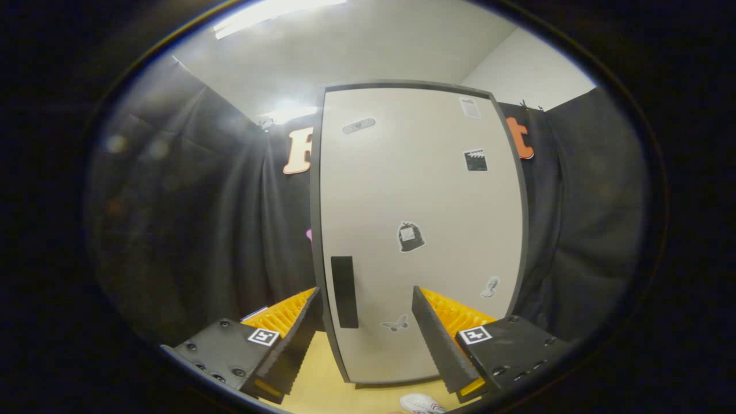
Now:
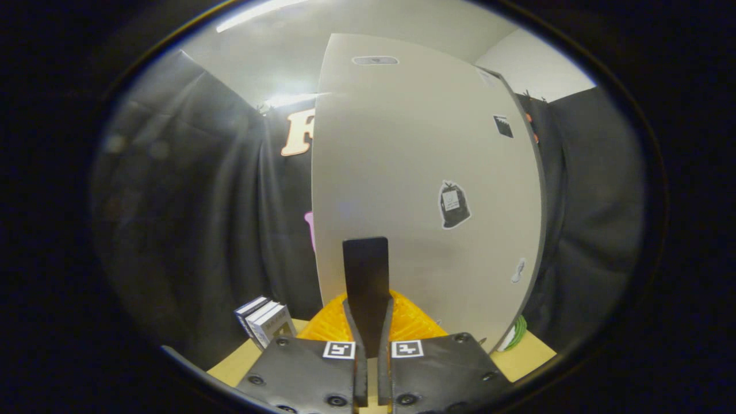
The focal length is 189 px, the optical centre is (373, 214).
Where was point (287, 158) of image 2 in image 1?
[289, 176]
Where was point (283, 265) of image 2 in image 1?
[286, 278]
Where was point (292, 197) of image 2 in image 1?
[294, 214]
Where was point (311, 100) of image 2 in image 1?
[311, 118]
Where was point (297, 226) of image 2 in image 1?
[299, 242]
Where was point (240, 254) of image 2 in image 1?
[245, 266]
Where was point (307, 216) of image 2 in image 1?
[308, 233]
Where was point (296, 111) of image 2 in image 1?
[298, 129]
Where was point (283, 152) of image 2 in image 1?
[285, 170]
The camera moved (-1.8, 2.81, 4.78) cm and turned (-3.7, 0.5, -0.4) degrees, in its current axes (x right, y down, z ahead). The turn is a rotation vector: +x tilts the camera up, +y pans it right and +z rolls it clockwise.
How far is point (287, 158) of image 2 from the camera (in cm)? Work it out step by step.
In image 1: (289, 176)
Lens distortion: too large to triangulate
Estimated depth ≈ 77.5 cm
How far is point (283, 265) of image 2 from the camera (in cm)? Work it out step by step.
In image 1: (286, 278)
Lens distortion: too large to triangulate
Estimated depth ≈ 74.7 cm
